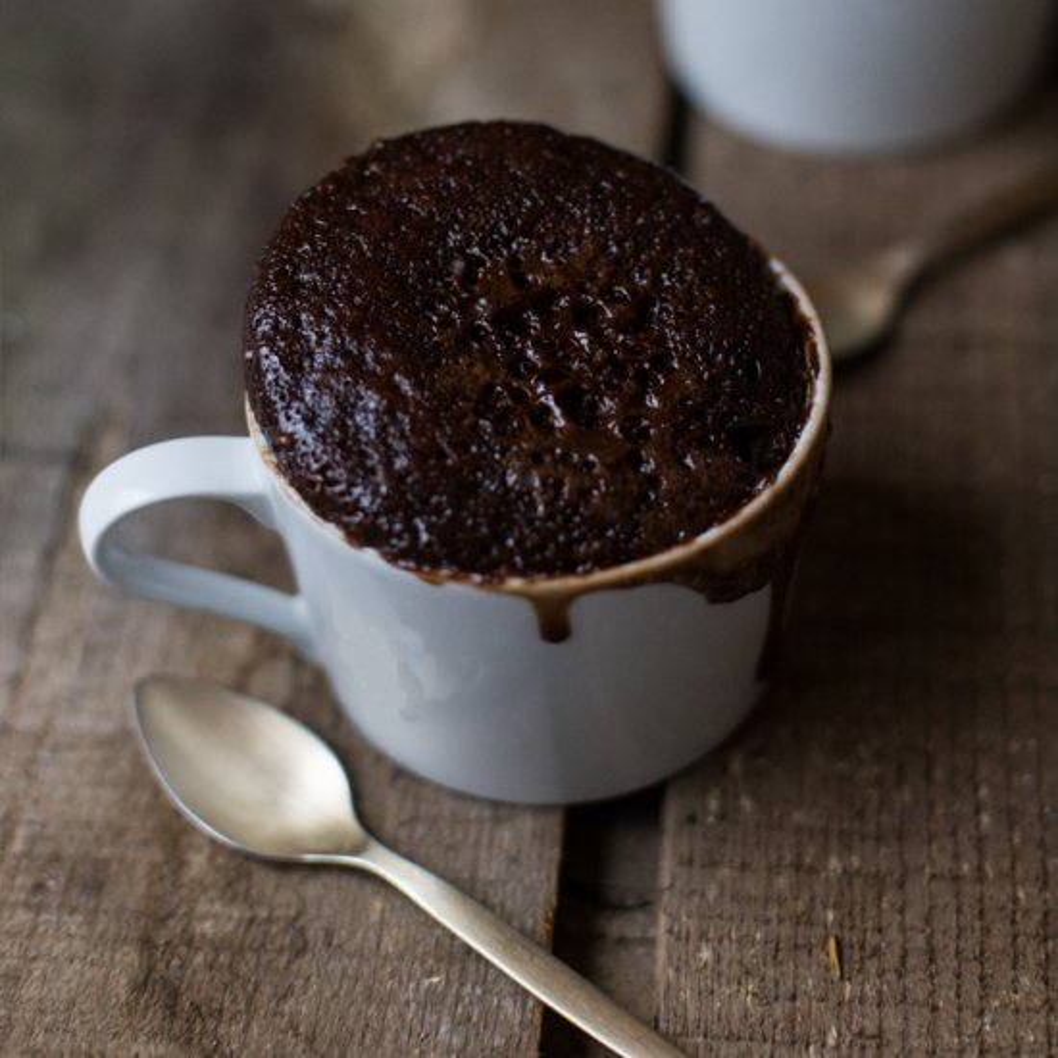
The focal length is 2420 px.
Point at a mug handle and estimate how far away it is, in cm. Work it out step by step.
Pixel: (183, 483)
Opposite edges: (114, 462), (314, 653)
Size in pixels = sqrt((314 - 114)^2 + (653 - 462)^2) = 277 px
Actual size ≈ 4.1 cm
Depth = focal length * actual size / size in pixels = 2420 * 4.1 / 277 = 35.8 cm
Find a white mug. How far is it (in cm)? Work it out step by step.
Pixel: (491, 639)
Opposite edges: (93, 564), (756, 662)
Size in pixels = sqrt((756 - 93)^2 + (662 - 564)^2) = 670 px
Actual size ≈ 9.9 cm
Depth = focal length * actual size / size in pixels = 2420 * 9.9 / 670 = 35.8 cm
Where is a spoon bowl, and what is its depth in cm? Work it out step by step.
Pixel: (251, 778)
Opposite edges: (135, 693), (362, 851)
Size in pixels = sqrt((362 - 135)^2 + (851 - 693)^2) = 277 px
Actual size ≈ 4.3 cm
Depth = focal length * actual size / size in pixels = 2420 * 4.3 / 277 = 37.6 cm
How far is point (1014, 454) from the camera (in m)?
0.42
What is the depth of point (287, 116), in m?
0.50
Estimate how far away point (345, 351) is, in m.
0.35
